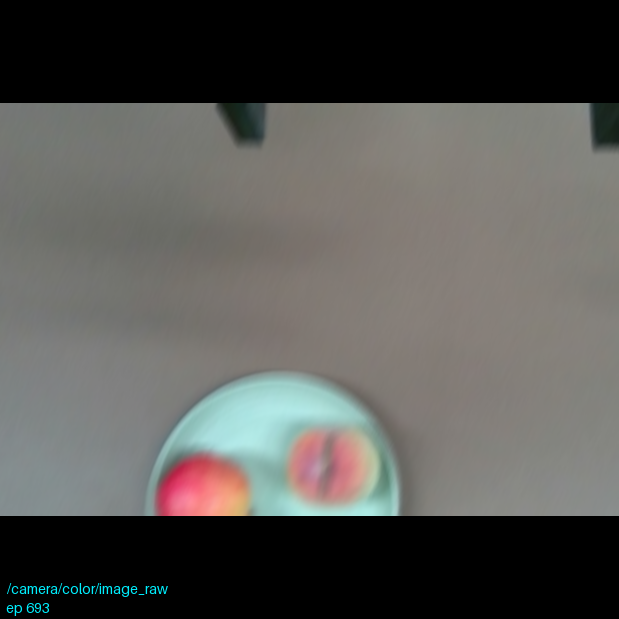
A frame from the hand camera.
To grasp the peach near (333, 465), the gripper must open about 7.3 cm.
